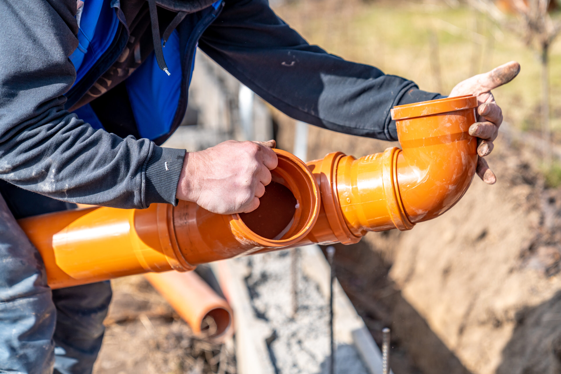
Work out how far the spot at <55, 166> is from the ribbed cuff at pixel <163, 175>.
Looks like 139 millimetres.
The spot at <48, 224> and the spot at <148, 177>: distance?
Somewhere around 297 millimetres.
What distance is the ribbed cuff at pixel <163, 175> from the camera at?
It's roughly 780 millimetres from the lens.
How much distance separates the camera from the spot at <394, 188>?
It's 890 millimetres away.
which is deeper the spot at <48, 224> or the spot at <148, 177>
The spot at <48, 224>.
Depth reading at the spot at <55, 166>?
Approximately 754 millimetres.
